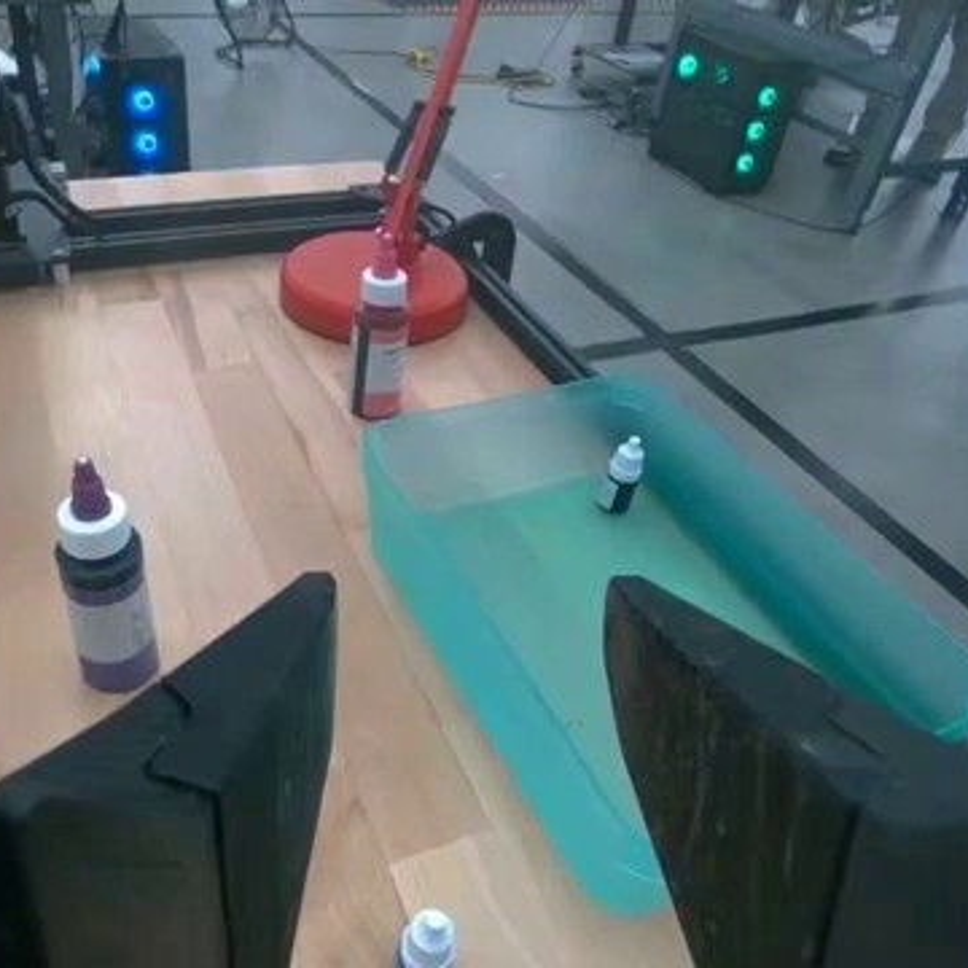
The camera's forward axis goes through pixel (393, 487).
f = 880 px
Query: How is the purple-capped bottle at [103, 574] positioned relative to the gripper's fingertips? Answer with x, y, z in cm, where the camera axes are x right, y down, z forward.
Result: (-12.4, 1.8, 24.0)
